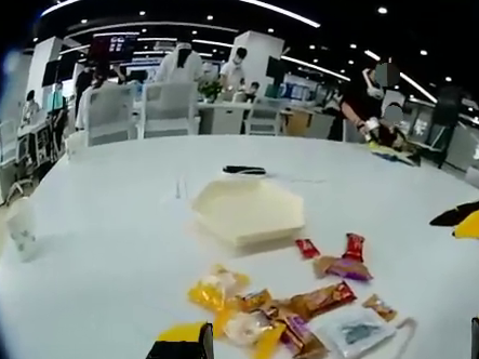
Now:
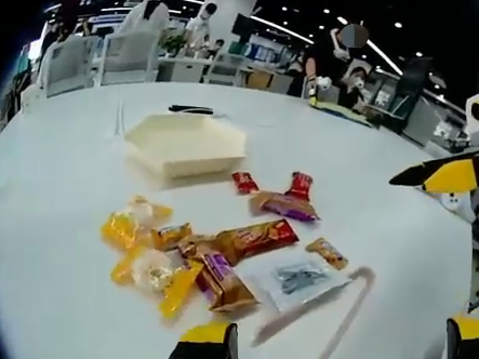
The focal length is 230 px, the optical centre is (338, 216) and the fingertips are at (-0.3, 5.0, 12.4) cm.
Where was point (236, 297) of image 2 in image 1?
[312, 348]
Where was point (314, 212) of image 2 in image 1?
[367, 272]
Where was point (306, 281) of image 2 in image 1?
[364, 333]
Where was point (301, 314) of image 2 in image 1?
[360, 358]
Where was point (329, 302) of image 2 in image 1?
[381, 348]
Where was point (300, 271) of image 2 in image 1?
[358, 325]
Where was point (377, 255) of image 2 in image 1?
[421, 303]
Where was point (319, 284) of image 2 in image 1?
[374, 335]
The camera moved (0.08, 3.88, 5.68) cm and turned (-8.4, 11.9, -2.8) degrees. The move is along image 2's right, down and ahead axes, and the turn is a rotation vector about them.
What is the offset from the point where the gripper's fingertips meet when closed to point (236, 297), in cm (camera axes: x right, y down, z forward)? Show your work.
Match in image 1: (312, 348)
Lens distortion: too large to triangulate
Estimated depth: about 14.7 cm
Right of the camera: about -7.4 cm
Down from the camera: about 5.9 cm
From the fingertips = (right, down, depth) - fingertips = (-7.4, 5.9, 14.7) - (-0.3, 5.0, 12.4) = (-7.1, 0.9, 2.3) cm
If I closed now, would that point be between the fingertips? no
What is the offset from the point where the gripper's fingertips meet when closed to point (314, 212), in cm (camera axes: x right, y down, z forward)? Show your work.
Match in image 1: (367, 272)
Lens distortion: too large to triangulate
Estimated depth: about 28.5 cm
Right of the camera = (x - centre x) * depth / focal length = (314 - 338) * 28.5 / 230 = -3.0 cm
Down from the camera = (y - centre y) * depth / focal length = (212 - 216) * 28.5 / 230 = -0.5 cm
From the fingertips = (right, down, depth) - fingertips = (-3.0, -0.5, 28.5) - (-0.3, 5.0, 12.4) = (-2.7, -5.5, 16.1) cm
If I closed now, would that point be between the fingertips? no
